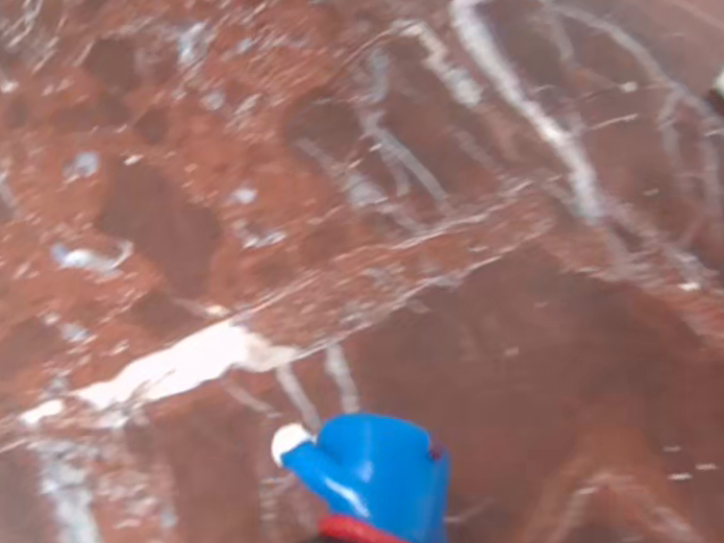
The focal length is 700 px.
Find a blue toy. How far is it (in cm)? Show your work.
Location: (370, 464)
Opposite edges: (351, 517), (404, 421)
Apparent span = √((404 - 351)² + (517 - 421)²) = 110 px
Physical span ≈ 1.4 cm
Distance from the camera = focal length · physical span / apparent span = 700 · 1.4 / 110 = 8.9 cm
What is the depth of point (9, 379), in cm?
13.8
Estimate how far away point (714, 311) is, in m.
0.182
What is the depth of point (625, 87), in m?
0.224
